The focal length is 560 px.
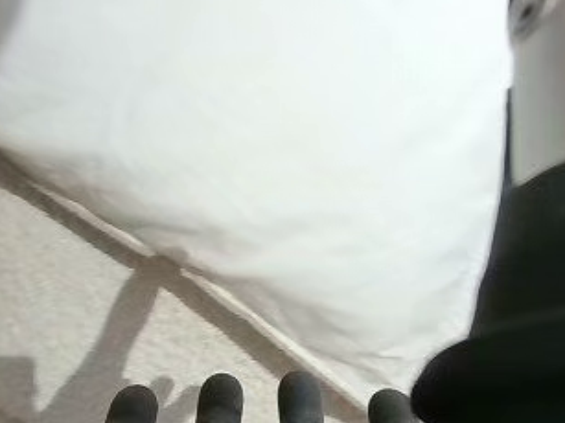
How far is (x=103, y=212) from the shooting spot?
0.878 feet

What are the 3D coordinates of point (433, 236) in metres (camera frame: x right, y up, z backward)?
(0.074, -0.013, -0.277)

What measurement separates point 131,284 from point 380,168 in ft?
0.444

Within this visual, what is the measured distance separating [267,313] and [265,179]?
66 millimetres

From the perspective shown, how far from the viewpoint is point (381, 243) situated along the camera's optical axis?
27.4 cm

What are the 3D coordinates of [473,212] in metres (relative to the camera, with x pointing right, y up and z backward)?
(0.095, -0.001, -0.282)

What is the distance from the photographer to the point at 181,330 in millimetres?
278

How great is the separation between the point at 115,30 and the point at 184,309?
13.3cm

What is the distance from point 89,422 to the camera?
0.271 m

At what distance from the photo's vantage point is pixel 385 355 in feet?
0.893

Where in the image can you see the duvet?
(280,48)

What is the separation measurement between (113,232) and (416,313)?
0.501ft

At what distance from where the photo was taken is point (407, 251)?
0.902ft

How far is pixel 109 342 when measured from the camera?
275 mm

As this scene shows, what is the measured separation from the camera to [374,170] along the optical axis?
10.93 inches
